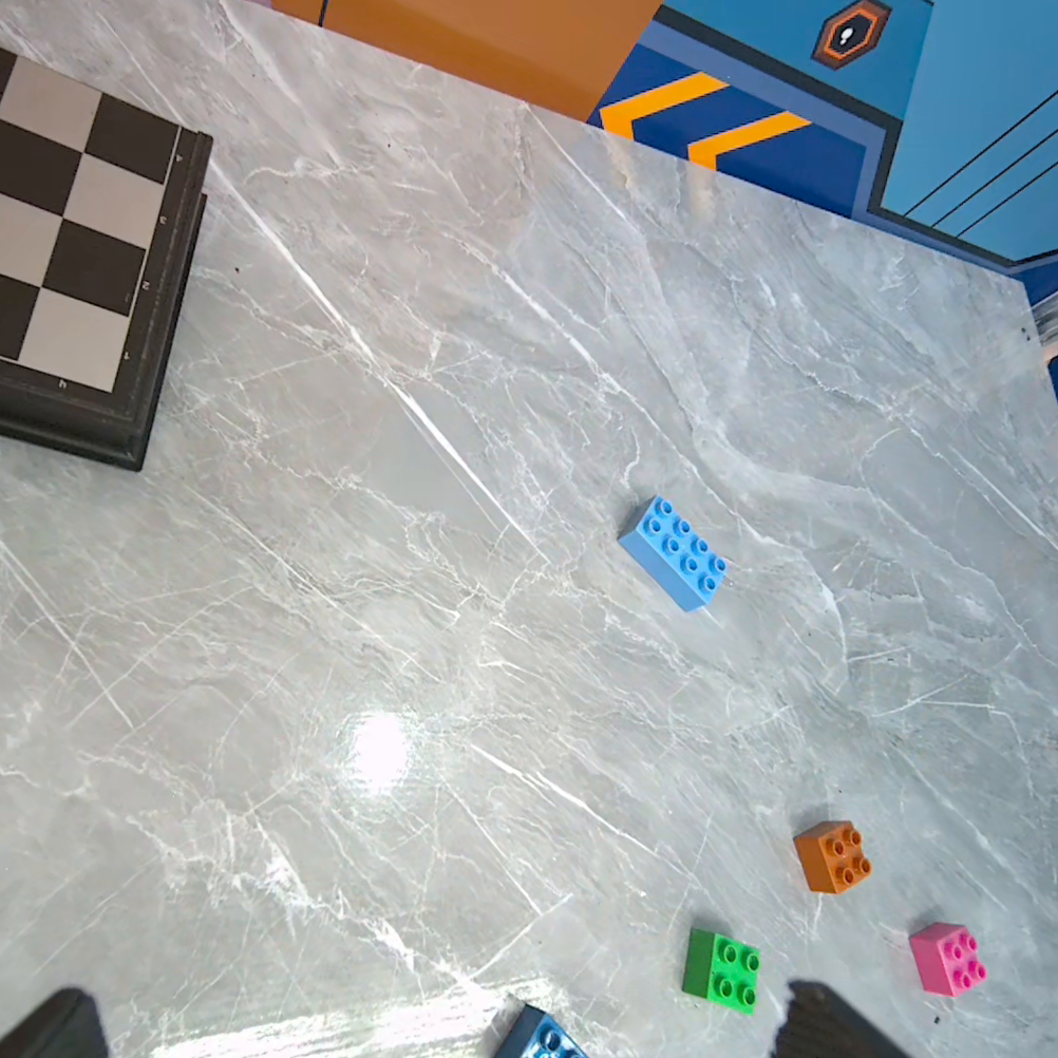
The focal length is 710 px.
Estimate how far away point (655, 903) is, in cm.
39.4
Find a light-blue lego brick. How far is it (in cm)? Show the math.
Pixel: (661, 539)
Opposite edges: (638, 516), (713, 595)
Span in pixels = sqrt((713 - 638)**2 + (595 - 516)**2) = 109 px
Actual span ~ 6.5 cm
Distance from the camera = focal length * actual span / span in pixels = 710 * 6.5 / 109 = 42.3 cm
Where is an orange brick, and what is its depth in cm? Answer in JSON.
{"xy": [830, 847], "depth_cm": 42.4}
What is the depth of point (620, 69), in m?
0.500
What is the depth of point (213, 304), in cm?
37.3
